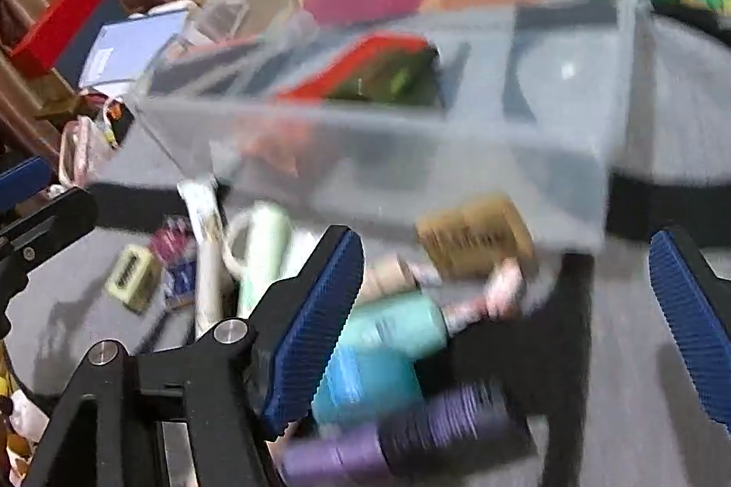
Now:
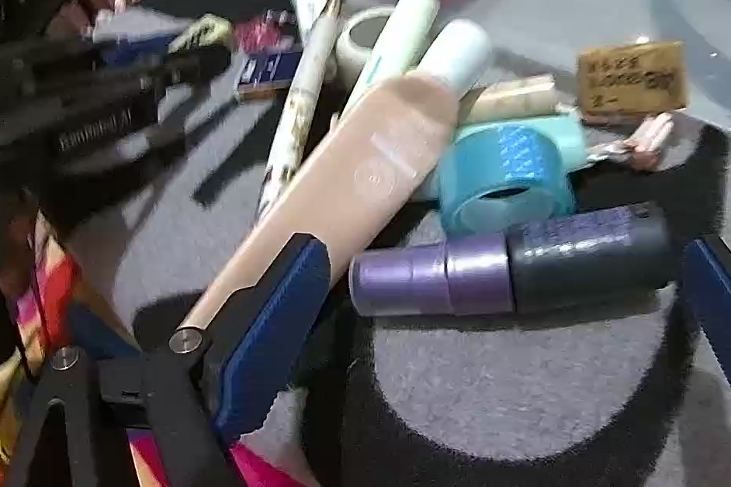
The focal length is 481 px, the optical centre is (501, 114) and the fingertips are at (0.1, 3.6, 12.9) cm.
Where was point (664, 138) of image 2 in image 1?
[513, 291]
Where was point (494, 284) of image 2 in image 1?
[378, 470]
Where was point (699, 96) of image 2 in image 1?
[550, 223]
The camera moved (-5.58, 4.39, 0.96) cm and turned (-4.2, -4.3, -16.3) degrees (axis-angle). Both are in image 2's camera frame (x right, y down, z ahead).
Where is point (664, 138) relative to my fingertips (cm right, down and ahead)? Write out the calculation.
Same point in image 1: (513, 291)
Lens distortion: small
Corrected for the turn = (513, 291) rotated by (4.2, 4.3, 16.3) degrees = (504, 254)
Parallax in x = 504 - 664 = -160 px
Pixels from centre = 504 - 501 = 3 px
Depth = (focal length · move right - pixels from centre · move ahead) / parallax = (481 · (-5.58) - 3 · 0.96) / (-160) = (-2683.98 - 2.88) / (-160) = -2686.86 / (-160) = 16.8 cm
Right of the camera ≈ 5.9 cm
Down from the camera ≈ 0.9 cm
From the fingertips = (right, down, depth) - fingertips = (5.9, 0.9, 16.8) - (0.1, 3.6, 12.9) = (5.8, -2.7, 3.9) cm
Between the fingers? no
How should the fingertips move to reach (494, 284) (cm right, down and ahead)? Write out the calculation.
Same point in image 1: (378, 470)
Lens distortion: too large to triangulate
Estimated depth ≈ 11.7 cm
Right of the camera ≈ -0.2 cm
Down from the camera ≈ 4.3 cm
From the fingertips = (right, down, depth) - fingertips = (-0.2, 4.3, 11.7) - (0.1, 3.6, 12.9) = (-0.3, 0.7, -1.2) cm
Between the fingers? yes
